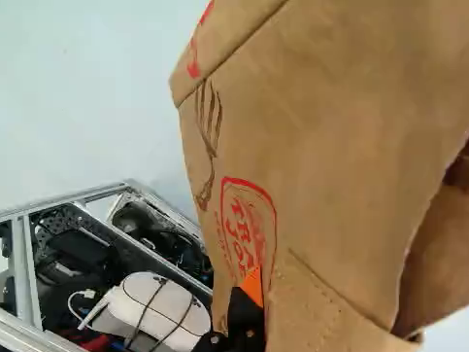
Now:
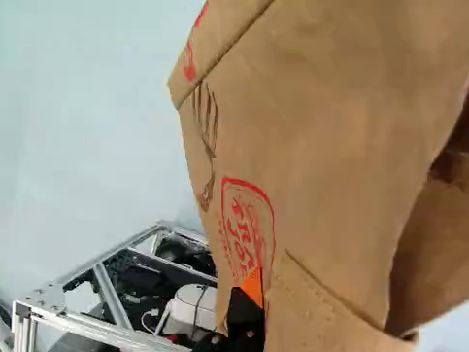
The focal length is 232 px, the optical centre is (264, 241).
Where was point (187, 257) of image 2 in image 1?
[152, 233]
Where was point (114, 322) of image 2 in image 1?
[16, 312]
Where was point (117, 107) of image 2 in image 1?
[112, 26]
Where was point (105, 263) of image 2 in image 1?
[34, 216]
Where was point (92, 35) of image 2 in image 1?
out of view
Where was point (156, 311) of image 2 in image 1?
[92, 293]
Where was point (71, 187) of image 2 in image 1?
[27, 106]
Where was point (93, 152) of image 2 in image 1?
[67, 71]
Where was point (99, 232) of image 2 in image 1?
[49, 172]
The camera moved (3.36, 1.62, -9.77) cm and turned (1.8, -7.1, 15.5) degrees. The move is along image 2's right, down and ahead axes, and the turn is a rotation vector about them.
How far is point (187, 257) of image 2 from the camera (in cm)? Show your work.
Same point in image 1: (152, 233)
Lens distortion: small
Without the rotation = (152, 233) rotated by (-1.8, 7.1, -15.5) degrees = (188, 265)
Shift in y = 265 - 257 = 8 px, too small to triangulate
Depth by eye ≈ 74.8 cm
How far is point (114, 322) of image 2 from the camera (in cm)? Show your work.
Same point in image 1: (16, 312)
Lens distortion: too large to triangulate
Depth by eye ≈ 35.5 cm
